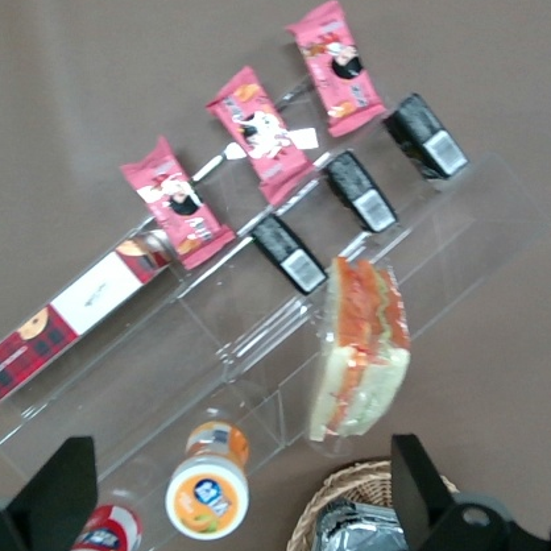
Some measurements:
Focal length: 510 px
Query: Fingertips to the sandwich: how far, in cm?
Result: 17.5 cm, roughly.
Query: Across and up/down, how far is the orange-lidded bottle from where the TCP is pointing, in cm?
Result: 3.9 cm left and 12.6 cm down should do it.
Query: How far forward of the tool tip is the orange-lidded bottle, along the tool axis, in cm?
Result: Around 17.1 cm forward.
